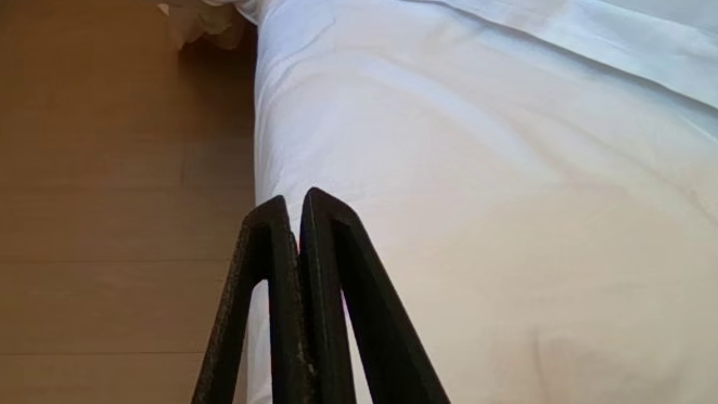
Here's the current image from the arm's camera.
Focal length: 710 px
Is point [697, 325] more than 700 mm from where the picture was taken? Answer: No.
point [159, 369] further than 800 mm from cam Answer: Yes.
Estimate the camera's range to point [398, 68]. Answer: Estimated at 572 mm.
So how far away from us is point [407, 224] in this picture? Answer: 439 mm.
